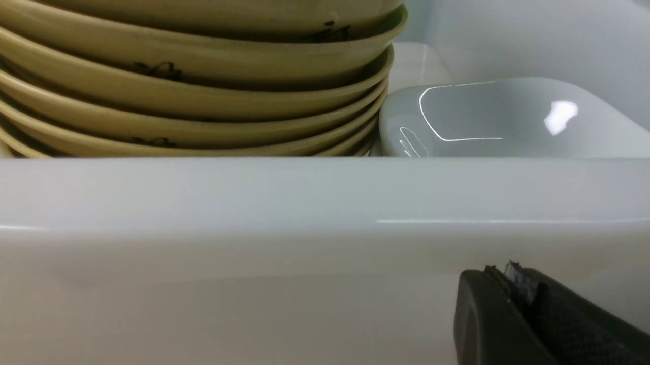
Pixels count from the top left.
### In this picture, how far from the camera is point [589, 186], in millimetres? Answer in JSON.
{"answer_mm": 121}

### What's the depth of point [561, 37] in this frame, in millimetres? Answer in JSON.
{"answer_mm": 330}

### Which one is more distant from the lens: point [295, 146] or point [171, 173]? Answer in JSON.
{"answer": "point [295, 146]"}

